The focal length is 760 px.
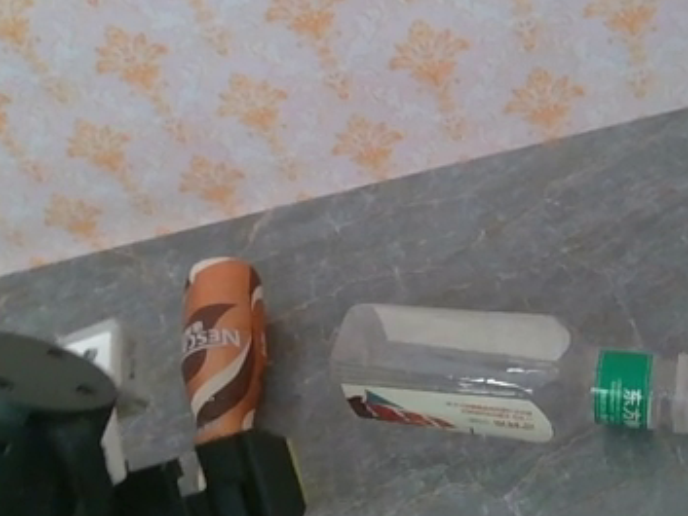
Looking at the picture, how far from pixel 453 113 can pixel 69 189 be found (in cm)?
34.2

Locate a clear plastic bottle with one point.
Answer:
(455, 374)

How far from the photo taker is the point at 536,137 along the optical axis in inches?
23.41

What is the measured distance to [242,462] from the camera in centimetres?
34.5

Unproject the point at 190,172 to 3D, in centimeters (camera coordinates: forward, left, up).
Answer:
(66.0, 12.9, 7.2)

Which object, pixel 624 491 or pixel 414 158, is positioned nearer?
pixel 624 491

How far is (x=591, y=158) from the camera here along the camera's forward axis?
1.841 ft

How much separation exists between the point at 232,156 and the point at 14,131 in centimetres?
17.9

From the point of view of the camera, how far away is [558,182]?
558mm

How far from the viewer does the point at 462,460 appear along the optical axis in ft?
1.420

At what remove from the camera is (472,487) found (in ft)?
1.375

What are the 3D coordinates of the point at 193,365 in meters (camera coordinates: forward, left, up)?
(0.497, 0.096, -0.069)

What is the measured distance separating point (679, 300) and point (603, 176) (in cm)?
12.9

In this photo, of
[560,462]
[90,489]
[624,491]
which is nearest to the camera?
[90,489]

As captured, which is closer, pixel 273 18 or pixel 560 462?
pixel 560 462

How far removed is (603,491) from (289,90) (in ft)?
1.209

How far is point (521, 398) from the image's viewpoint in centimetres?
38.5

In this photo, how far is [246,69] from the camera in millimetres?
582
